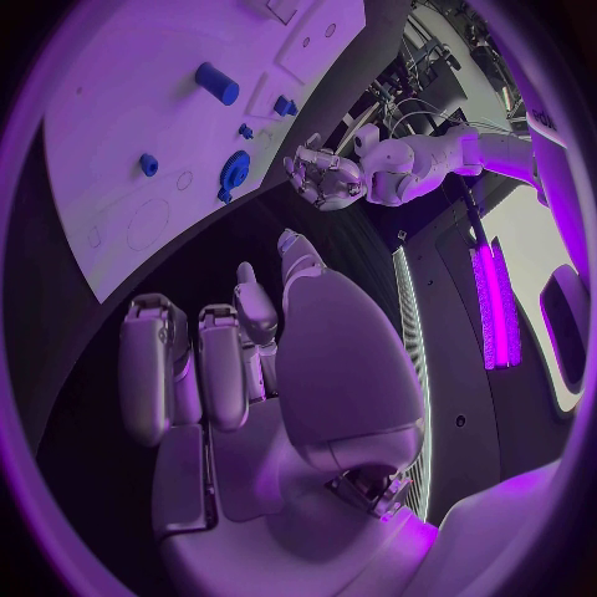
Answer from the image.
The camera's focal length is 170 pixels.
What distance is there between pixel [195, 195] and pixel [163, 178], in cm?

Looks like 7.9 centimeters.

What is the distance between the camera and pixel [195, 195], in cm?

It's about 20.8 centimeters away.

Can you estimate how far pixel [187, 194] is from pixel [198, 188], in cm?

Approximately 2.0 centimeters.

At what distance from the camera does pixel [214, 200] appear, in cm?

Its depth is about 26.2 centimeters.

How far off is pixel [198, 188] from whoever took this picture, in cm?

Around 20.1 centimeters.

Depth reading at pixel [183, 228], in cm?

It's about 23.3 centimeters away.

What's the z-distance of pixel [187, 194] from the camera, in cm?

18.9 centimeters, roughly.

